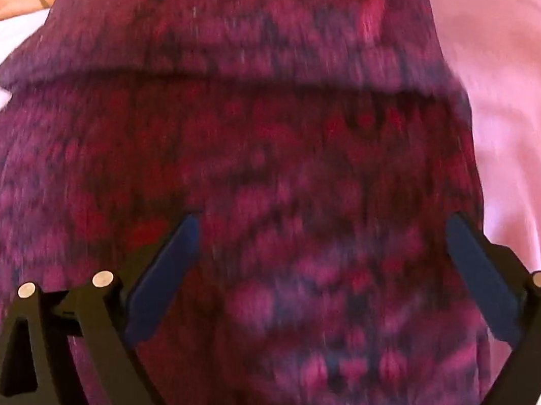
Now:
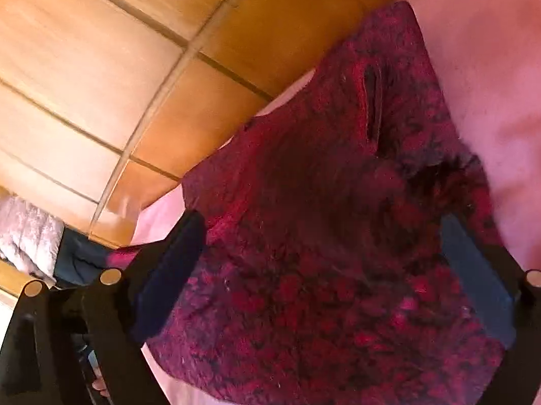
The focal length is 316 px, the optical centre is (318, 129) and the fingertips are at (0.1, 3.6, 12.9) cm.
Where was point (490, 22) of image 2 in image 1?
[486, 27]
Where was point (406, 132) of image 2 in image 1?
[407, 43]
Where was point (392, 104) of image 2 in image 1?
[392, 17]
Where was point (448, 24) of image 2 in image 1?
[441, 4]
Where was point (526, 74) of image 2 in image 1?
[513, 77]
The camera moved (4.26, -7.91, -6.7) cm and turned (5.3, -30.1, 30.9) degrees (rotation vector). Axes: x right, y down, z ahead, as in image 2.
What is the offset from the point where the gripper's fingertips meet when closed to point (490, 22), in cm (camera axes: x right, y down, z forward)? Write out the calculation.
Same point in image 1: (486, 27)
Lens distortion: too large to triangulate
Depth by eye ≈ 23.5 cm
Right of the camera ≈ 15.1 cm
Down from the camera ≈ -9.4 cm
Offset = (right, down, depth) - fingertips = (15.1, -9.4, 23.5) - (0.1, 3.6, 12.9) = (15.0, -13.0, 10.6) cm
Is that point where the fingertips would close? no
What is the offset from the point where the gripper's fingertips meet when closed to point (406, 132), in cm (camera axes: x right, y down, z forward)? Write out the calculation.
Same point in image 1: (407, 43)
Lens distortion: small
Corrected for the turn = (407, 43) rotated by (-5.3, 30.1, -30.9) degrees = (548, -41)
Parallax in y = -41 - 132 = -173 px
Pixels from centre = -41 - 129 = -170 px
Depth = (focal length * move down - pixels from centre * move ahead) / parallax = (316 * (-7.91) - (-170) * (-6.7)) / (-173) = (-2499.56 - 1139) / (-173) = -3638.56 / (-173) = 21.0 cm
Right of the camera ≈ 6.0 cm
Down from the camera ≈ 0.2 cm
Offset = (right, down, depth) - fingertips = (6.0, 0.2, 21.0) - (0.1, 3.6, 12.9) = (5.9, -3.4, 8.1) cm
Is that point where the fingertips would close? no
